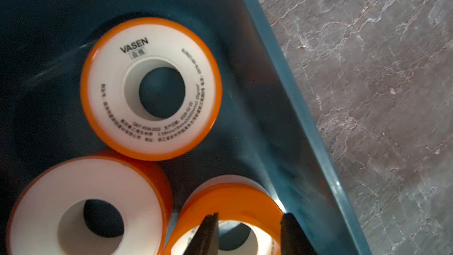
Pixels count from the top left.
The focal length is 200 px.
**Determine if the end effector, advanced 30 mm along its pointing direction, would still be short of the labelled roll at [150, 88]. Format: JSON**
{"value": true}

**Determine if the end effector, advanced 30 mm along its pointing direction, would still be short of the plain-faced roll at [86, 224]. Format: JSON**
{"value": false}

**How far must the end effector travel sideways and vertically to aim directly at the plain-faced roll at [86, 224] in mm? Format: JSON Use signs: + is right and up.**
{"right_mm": -97, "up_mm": -25}

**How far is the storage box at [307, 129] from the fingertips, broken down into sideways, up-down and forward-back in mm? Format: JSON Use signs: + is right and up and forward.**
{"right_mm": 23, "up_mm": 45, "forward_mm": 6}

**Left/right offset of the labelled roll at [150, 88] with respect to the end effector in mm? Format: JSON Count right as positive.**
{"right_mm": -61}

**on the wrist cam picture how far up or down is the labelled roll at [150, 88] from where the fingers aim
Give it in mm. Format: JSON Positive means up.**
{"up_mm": 41}

